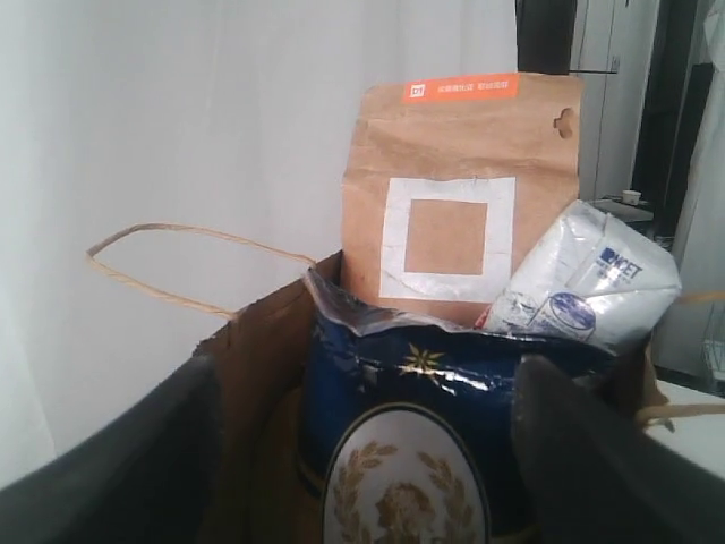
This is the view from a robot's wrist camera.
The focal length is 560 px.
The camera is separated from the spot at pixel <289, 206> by 56 cm.
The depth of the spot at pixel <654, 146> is 256 cm.
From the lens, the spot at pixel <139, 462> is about 8 cm away.
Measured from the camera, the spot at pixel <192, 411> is 10 cm away.
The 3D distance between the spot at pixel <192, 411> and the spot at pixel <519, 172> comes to 23 cm.
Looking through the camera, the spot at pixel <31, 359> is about 39 cm away.
